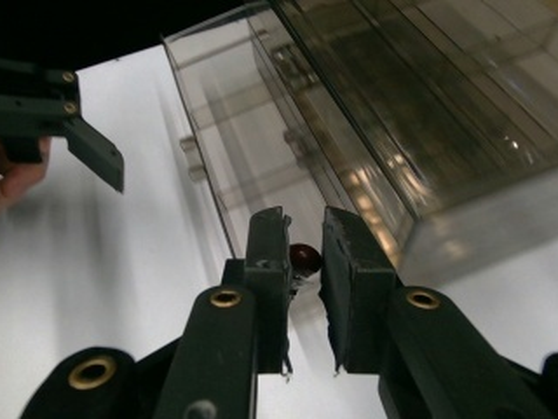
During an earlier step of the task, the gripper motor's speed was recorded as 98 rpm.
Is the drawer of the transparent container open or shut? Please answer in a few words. The drawer is open.
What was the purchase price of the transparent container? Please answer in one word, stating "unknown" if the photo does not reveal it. Unknown
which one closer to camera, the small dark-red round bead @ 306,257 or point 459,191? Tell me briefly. the small dark-red round bead @ 306,257
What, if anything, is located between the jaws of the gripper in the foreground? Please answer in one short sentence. A small, dark-red, rounded object is between the jaws of the gripper.
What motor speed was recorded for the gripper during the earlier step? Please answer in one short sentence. The recorded motor speed of the gripper was 98 rpm.
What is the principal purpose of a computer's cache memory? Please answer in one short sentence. Cache memory stores frequently used data so that the processor can access it more quickly.
